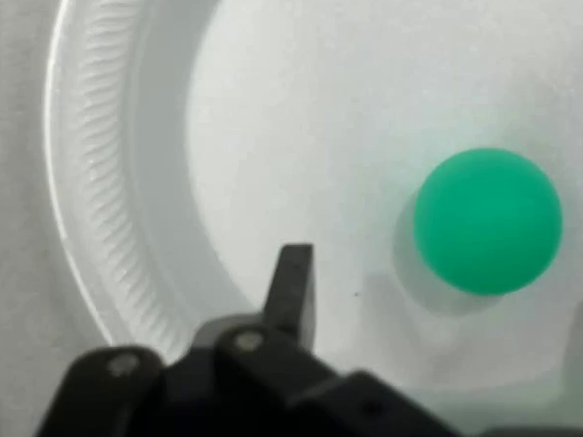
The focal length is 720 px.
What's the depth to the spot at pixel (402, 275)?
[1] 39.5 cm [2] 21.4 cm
[2] 21.4 cm
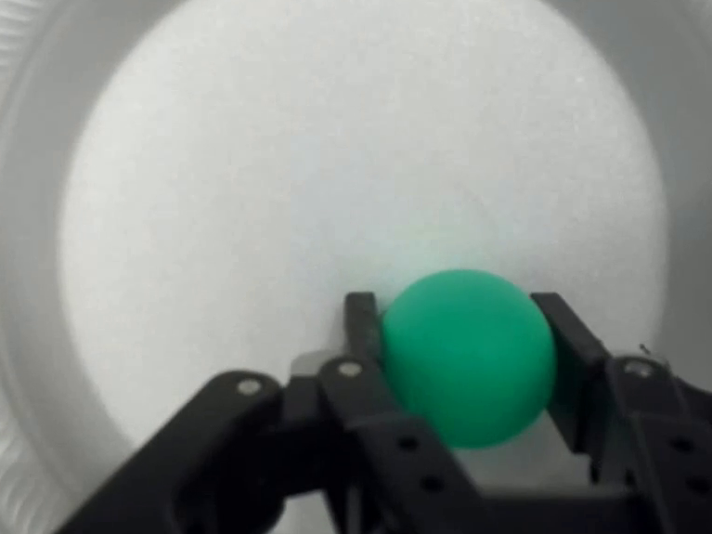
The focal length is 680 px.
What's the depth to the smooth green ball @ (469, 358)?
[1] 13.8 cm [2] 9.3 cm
[1] 13.8 cm
